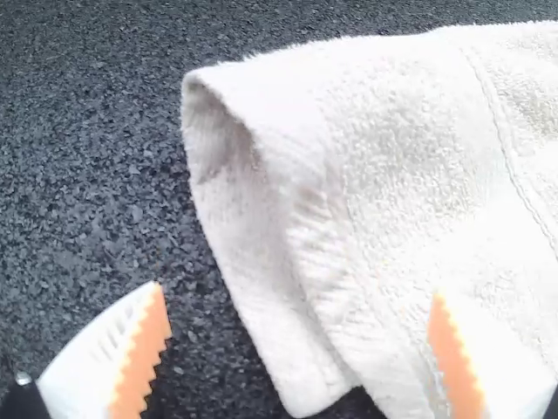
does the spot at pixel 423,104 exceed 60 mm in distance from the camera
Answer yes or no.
yes
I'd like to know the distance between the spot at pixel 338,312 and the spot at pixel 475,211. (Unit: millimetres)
approx. 57 mm
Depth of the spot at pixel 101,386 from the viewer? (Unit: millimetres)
approx. 75 mm
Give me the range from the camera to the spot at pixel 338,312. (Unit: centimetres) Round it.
approx. 12 cm
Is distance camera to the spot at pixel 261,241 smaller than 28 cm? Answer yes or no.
yes
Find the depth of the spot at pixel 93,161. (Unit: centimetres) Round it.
approx. 13 cm
